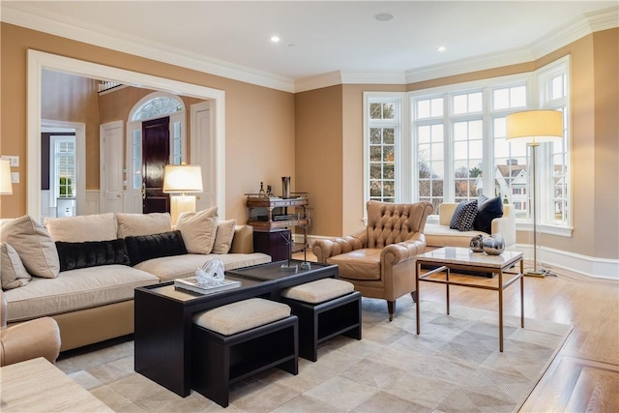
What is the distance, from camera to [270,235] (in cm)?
422

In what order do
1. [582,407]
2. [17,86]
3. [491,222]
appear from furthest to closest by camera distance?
[491,222] > [17,86] > [582,407]

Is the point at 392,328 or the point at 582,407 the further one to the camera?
the point at 392,328

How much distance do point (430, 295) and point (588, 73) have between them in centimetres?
318

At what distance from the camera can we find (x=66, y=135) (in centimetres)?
945

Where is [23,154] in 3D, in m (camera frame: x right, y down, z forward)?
(-2.94, -0.54, 4.26)

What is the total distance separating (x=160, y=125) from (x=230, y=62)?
77.1 inches

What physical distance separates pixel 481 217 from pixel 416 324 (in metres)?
2.81

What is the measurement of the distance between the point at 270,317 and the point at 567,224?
440 cm

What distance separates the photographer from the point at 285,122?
7.18m

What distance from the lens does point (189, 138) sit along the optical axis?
21.9 feet

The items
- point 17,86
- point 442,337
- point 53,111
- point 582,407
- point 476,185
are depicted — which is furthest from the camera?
point 53,111

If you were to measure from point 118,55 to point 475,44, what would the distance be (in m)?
4.50

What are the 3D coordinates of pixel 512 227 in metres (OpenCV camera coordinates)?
(2.66, 0.28, 5.43)

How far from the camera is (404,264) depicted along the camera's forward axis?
11.5 ft

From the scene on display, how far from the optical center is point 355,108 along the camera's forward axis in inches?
264

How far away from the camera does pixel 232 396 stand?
7.03ft

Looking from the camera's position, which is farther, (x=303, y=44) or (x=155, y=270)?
(x=303, y=44)

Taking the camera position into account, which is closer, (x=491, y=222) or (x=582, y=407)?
(x=582, y=407)

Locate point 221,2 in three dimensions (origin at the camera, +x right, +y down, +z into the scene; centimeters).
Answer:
(-88, -204, 414)

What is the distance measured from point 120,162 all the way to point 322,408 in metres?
7.13

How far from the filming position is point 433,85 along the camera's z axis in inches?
255

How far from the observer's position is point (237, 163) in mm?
6391
